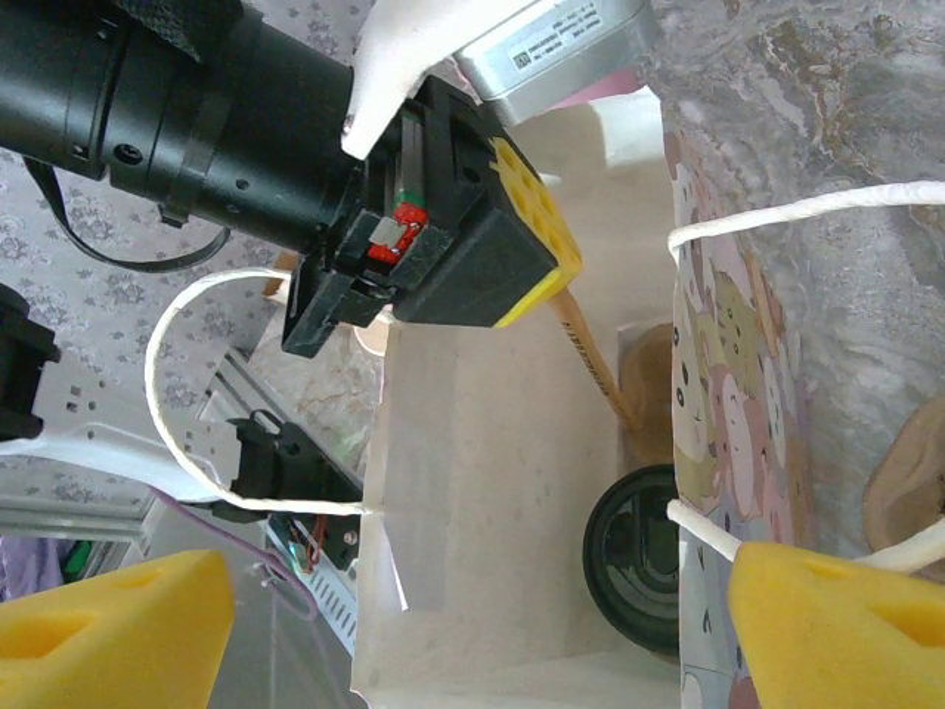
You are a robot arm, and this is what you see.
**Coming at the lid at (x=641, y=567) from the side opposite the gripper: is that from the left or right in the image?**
right

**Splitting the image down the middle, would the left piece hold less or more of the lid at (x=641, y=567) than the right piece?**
less

